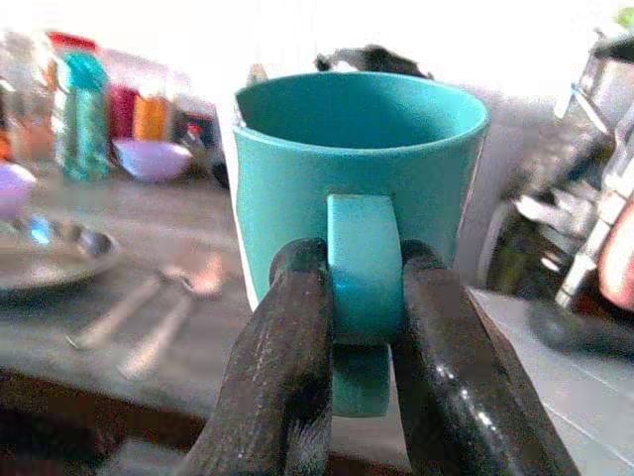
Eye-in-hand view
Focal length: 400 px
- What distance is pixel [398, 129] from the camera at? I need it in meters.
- Close to 0.153 meters.
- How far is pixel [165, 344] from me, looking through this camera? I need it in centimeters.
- Looks like 31.5 centimeters.
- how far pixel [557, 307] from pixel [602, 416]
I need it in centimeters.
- Roughly 14.2 centimeters.
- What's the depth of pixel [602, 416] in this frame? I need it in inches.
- Estimated at 12.8 inches.
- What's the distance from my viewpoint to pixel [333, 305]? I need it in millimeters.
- 72 millimeters or so.
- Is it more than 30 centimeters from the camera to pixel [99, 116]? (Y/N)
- Y
